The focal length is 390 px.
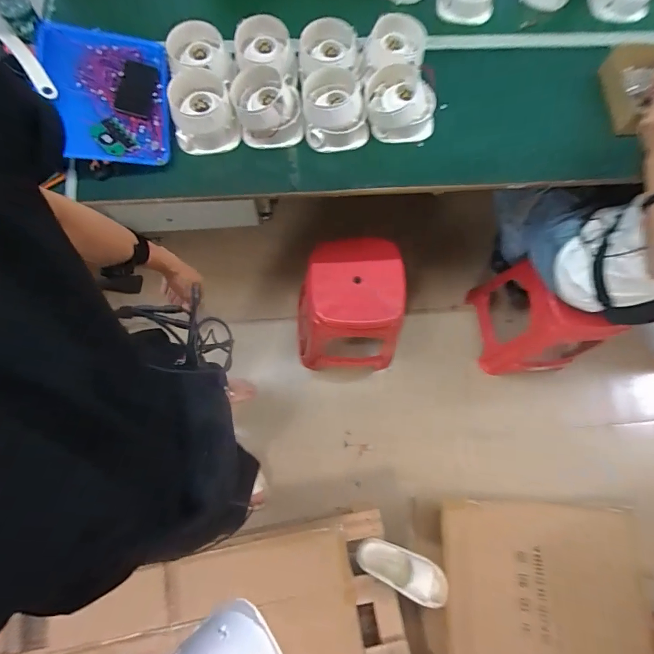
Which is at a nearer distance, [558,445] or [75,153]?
[75,153]

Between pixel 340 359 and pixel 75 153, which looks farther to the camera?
pixel 340 359

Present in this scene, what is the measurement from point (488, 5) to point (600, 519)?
1561 mm

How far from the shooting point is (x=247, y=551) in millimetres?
1135

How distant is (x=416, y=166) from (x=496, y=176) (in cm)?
18.6

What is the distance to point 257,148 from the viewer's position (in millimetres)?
853

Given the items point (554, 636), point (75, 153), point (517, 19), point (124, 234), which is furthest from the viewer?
point (554, 636)

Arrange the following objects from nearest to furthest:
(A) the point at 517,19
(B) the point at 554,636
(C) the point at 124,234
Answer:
(C) the point at 124,234 → (A) the point at 517,19 → (B) the point at 554,636

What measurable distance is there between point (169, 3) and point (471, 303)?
1.410 m

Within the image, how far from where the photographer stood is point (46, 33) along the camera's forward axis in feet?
2.592

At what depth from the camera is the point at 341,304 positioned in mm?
1070

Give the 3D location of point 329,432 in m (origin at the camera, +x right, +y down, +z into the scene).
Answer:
(0.009, 0.380, 1.393)

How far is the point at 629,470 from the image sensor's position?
4.489ft

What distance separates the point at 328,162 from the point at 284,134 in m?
0.114

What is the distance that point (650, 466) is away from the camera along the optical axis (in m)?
1.373

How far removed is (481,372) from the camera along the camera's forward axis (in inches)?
57.11

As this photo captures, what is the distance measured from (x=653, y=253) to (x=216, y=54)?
0.993 meters

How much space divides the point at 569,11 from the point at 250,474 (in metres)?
1.570

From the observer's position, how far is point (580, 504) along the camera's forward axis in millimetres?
1292

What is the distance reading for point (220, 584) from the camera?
3.619 feet

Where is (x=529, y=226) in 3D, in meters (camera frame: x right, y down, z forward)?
(0.558, -0.276, 1.063)

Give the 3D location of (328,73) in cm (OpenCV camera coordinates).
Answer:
(0.3, -53.3, 81.2)

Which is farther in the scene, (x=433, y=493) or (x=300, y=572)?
(x=433, y=493)
